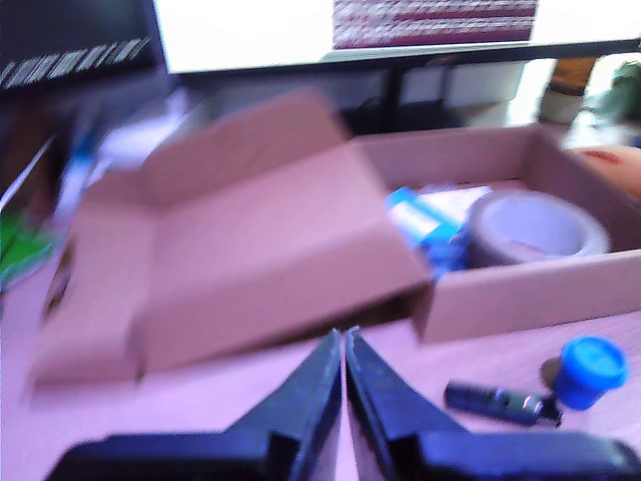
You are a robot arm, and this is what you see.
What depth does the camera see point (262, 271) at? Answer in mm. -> 249 mm.
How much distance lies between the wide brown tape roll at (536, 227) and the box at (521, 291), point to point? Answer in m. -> 0.109 m.
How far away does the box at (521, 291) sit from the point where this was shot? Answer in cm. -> 31.0 cm.
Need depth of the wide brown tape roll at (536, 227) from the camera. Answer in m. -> 0.395 m.
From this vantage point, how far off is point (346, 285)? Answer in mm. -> 272 mm.
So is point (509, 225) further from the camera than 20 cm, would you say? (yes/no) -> Yes.
